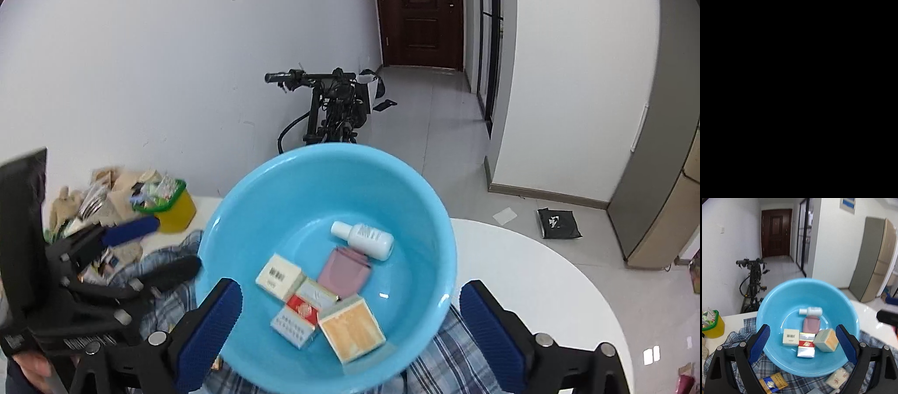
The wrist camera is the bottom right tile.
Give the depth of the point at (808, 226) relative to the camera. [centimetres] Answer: 169.1 cm.
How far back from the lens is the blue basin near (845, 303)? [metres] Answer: 0.283 m.
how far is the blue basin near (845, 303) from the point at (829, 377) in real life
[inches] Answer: 10.0 in.
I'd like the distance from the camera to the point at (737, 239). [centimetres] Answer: 104.5 cm.
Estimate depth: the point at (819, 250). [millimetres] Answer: 1190 mm.
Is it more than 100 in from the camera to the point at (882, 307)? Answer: No.
